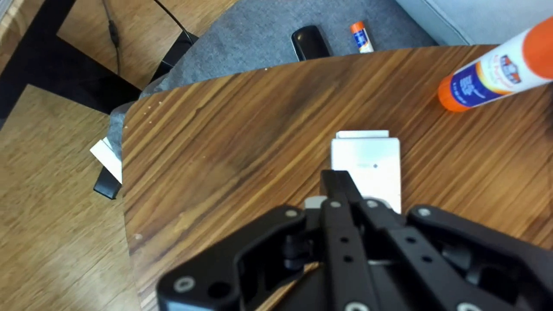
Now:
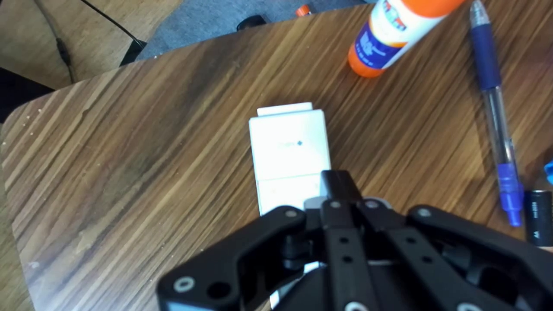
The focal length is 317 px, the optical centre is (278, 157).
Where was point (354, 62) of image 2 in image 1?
[445, 97]
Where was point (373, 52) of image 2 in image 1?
[473, 93]
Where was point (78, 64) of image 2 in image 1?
[126, 47]
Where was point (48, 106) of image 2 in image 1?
[167, 99]
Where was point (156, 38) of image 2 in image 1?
[210, 34]
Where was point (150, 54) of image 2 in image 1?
[204, 49]
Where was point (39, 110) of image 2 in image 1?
[160, 103]
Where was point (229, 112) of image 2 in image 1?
[323, 126]
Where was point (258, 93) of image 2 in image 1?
[352, 112]
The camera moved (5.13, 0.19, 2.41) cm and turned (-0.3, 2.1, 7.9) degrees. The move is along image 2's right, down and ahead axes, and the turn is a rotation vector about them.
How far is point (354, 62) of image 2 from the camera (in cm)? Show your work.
Match in image 1: (445, 97)
Lens distortion: small
Without the rotation = (445, 97) rotated by (0.3, -2.1, -7.9) degrees = (421, 75)
Shift in x = 421 - 354 = 67 px
Pixels from centre = 421 - 278 = 143 px
Depth = (focal length * move right - pixels from centre * move ahead) / shift = (317 * 5.13 - 143 * 2.41) / 67 = (1626.21 - 344.63) / 67 = 1281.58 / 67 = 19.1 cm
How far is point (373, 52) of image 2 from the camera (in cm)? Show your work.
Match in image 1: (473, 93)
Lens distortion: small
Without the rotation = (473, 93) rotated by (0.3, -2.1, -7.9) degrees = (447, 68)
Shift in x = 447 - 373 = 74 px
Pixels from centre = 447 - 278 = 169 px
Depth = (focal length * move right - pixels from centre * move ahead) / shift = (317 * 5.13 - 169 * 2.41) / 74 = (1626.21 - 407.29) / 74 = 1218.92 / 74 = 16.5 cm
